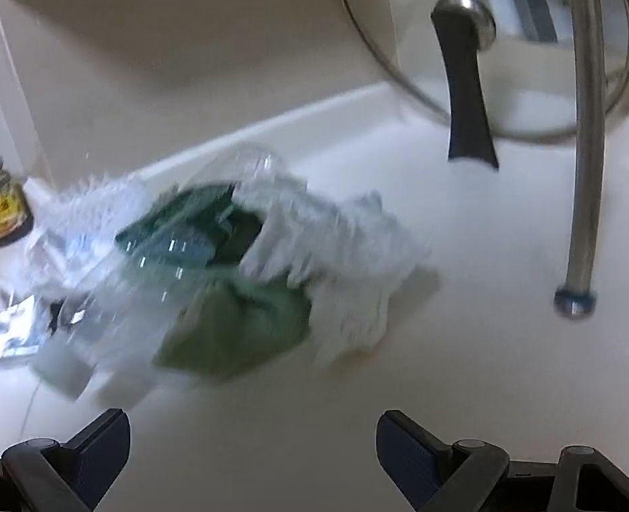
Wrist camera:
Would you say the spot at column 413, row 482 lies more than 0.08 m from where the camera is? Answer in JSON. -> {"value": true}
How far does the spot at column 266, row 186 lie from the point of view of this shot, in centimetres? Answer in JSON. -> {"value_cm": 27.8}
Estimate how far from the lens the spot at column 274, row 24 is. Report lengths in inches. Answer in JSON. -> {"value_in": 19.9}
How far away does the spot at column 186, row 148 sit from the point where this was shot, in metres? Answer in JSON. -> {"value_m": 0.482}
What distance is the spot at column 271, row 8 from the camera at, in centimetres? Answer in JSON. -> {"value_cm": 49.6}
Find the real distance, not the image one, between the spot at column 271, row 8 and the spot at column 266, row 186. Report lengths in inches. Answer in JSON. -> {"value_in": 12.4}
